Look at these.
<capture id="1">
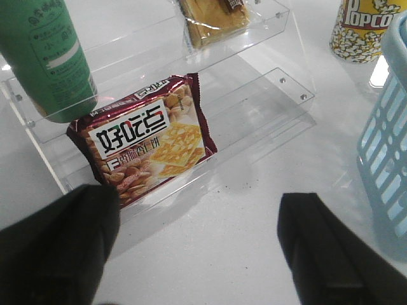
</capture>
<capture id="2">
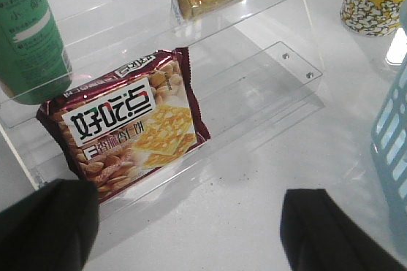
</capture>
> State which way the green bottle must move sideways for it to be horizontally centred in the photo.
right
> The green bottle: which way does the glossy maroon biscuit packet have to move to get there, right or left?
left
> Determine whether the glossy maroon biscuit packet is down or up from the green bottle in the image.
down
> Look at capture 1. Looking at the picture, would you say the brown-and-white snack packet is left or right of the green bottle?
right
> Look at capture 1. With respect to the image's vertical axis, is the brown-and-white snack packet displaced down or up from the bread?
down
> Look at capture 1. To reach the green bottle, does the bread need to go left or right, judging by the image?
left
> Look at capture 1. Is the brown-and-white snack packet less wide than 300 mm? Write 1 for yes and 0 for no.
1
